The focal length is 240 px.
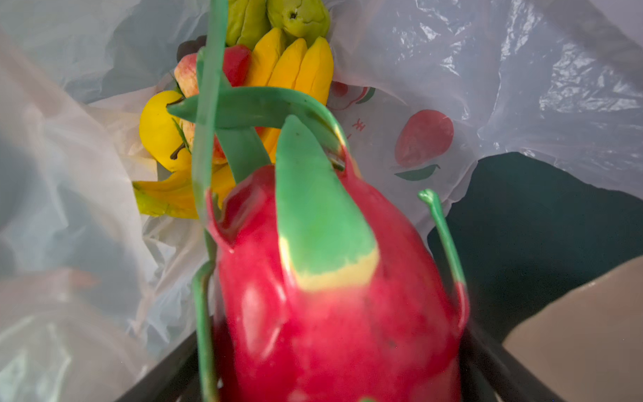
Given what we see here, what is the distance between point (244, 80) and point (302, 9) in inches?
3.37

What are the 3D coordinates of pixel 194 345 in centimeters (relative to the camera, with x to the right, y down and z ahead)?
(-4.2, 4.5, 8.0)

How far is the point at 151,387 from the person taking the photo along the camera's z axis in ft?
0.215

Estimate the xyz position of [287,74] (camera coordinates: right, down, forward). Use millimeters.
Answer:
(-31, -109, 217)

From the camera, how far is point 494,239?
0.666 feet

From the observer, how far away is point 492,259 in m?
0.199

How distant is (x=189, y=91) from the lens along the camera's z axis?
217 mm

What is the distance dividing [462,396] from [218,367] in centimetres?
8.7

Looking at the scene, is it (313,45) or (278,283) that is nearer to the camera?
(278,283)

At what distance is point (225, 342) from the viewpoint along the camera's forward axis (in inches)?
2.93

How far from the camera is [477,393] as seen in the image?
3.11 inches

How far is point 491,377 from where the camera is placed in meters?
0.073

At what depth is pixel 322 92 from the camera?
21.9 centimetres

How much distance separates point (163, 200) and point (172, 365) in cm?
13.0

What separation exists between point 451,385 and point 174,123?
272 mm

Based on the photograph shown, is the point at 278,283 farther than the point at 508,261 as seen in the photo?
No

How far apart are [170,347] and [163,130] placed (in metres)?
0.180

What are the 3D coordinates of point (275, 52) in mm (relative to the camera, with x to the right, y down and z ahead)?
(-45, -137, 232)

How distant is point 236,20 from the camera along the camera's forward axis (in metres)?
0.237

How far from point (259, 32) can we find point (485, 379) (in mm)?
300
